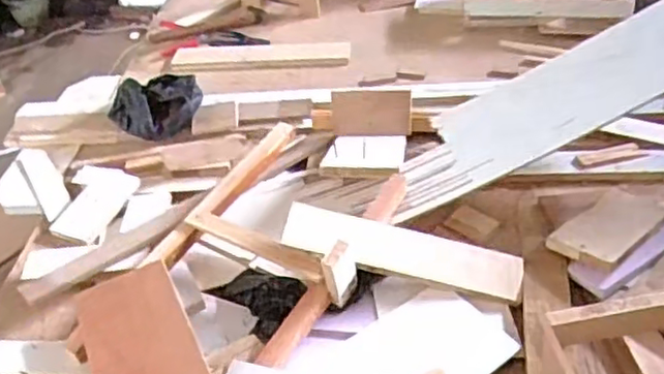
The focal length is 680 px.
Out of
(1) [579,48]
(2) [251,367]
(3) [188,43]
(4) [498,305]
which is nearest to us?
(2) [251,367]

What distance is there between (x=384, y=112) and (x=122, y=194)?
48.6cm

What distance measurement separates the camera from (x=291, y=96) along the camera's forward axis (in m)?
1.34

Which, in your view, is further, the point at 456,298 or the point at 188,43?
the point at 188,43

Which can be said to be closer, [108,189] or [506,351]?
[506,351]

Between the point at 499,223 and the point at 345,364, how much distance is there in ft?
1.20

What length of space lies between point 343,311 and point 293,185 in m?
0.30

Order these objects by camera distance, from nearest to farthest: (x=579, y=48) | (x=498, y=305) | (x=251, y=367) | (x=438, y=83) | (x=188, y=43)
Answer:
(x=251, y=367) → (x=498, y=305) → (x=579, y=48) → (x=438, y=83) → (x=188, y=43)

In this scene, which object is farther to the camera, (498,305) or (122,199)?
(122,199)

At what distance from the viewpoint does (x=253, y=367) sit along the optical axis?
84.1 centimetres

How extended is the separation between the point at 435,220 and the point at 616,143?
34.8cm

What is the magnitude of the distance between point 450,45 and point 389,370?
90.7cm

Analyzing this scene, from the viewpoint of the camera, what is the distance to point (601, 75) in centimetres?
107.3

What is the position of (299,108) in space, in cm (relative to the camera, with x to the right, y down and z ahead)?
(-6.3, -15.2, 133.1)

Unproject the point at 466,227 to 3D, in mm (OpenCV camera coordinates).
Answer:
(211, 64, 1069)

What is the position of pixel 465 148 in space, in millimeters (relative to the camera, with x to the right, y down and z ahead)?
(211, -61, 1078)

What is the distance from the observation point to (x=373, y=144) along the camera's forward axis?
3.605ft

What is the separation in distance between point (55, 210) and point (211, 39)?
2.078ft

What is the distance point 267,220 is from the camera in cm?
107.9

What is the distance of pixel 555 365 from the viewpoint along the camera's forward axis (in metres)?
0.74

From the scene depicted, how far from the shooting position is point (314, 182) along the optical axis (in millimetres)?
1141

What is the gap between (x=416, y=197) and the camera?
1032 millimetres

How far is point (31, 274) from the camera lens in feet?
3.31
